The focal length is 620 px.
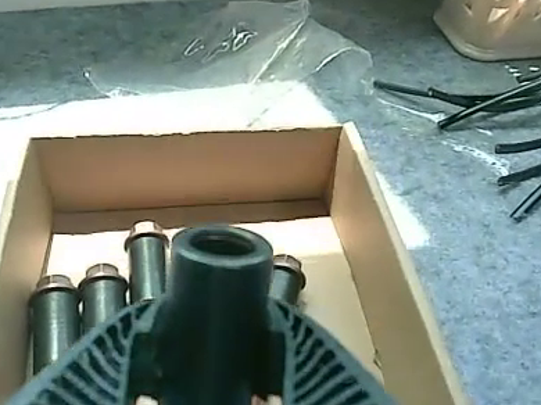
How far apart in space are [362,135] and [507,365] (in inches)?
6.15

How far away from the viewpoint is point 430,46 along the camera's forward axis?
1.484ft

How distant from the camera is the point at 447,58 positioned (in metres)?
0.443

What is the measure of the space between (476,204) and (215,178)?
14.1 centimetres

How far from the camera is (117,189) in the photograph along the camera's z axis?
299 mm

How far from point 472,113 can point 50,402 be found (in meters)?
0.337

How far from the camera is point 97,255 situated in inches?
11.33

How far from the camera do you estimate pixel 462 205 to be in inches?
13.26

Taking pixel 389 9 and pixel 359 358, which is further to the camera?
pixel 389 9

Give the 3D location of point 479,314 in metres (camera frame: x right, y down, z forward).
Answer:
(0.094, 0.050, 0.287)

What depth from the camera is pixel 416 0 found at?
19.77 inches

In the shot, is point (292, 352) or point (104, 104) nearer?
point (292, 352)

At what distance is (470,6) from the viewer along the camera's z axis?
43.2 centimetres

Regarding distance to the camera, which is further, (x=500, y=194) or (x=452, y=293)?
(x=500, y=194)

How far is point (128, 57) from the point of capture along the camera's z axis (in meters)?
0.412

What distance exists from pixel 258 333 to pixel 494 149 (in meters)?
0.298

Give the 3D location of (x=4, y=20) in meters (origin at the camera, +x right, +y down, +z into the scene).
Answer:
(-0.187, -0.129, 0.433)
